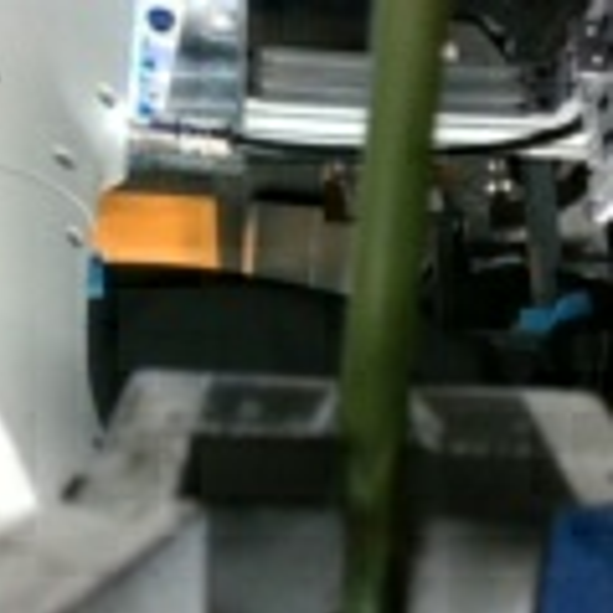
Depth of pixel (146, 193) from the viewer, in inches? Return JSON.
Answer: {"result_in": 89.7}
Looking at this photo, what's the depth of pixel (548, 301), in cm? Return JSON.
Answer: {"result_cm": 121.1}
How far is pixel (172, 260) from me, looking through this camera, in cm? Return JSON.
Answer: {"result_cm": 228.7}
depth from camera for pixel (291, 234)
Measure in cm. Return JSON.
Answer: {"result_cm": 224.0}
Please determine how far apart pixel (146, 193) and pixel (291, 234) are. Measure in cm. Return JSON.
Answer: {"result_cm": 43.3}
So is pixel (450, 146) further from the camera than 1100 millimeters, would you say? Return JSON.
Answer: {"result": false}
